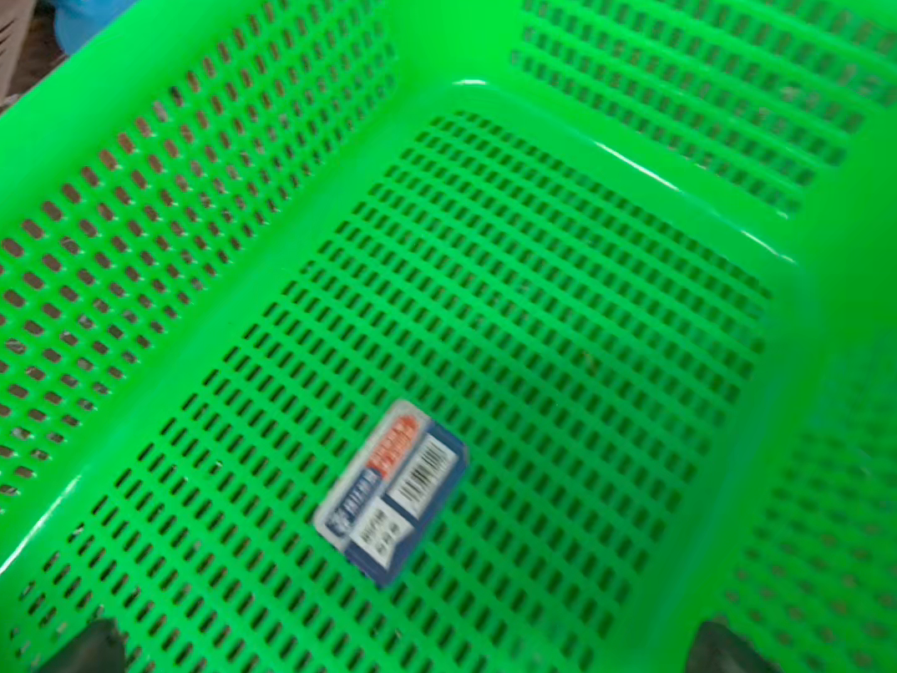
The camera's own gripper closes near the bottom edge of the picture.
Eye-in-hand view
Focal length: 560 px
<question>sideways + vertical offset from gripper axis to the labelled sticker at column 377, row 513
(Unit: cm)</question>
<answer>Left: 1.0 cm / down: 5.9 cm.</answer>
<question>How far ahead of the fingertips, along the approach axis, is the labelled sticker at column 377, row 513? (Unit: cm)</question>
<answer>About 8.9 cm.</answer>
